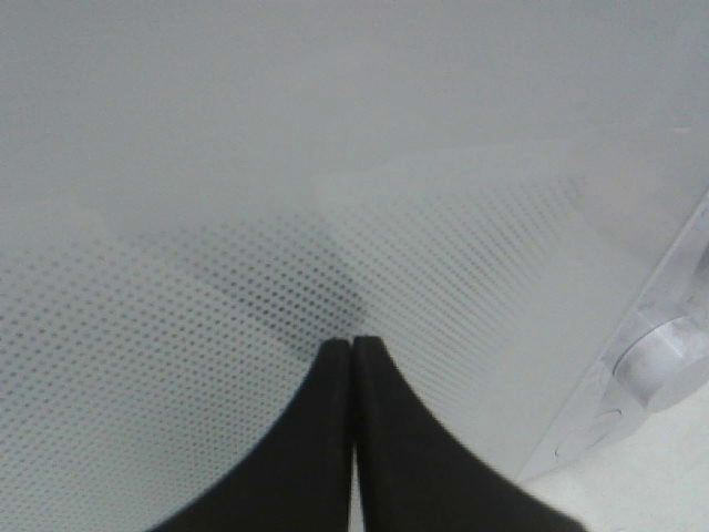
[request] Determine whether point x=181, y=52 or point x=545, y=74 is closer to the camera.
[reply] point x=181, y=52
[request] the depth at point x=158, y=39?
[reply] 0.083 meters
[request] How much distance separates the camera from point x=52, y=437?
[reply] 0.112 meters
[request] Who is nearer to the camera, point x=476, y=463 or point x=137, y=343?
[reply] point x=476, y=463
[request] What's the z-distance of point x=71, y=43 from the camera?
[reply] 0.079 meters
